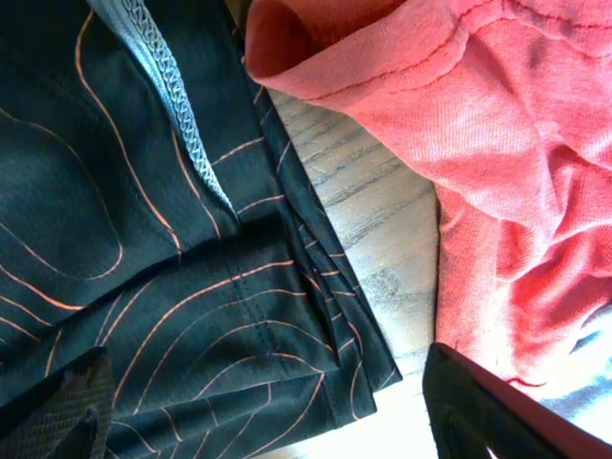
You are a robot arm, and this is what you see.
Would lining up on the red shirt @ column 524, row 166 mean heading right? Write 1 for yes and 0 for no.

1

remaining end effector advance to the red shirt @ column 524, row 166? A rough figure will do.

4 centimetres.

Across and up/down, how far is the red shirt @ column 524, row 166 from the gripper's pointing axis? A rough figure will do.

Right 7 centimetres / up 4 centimetres.

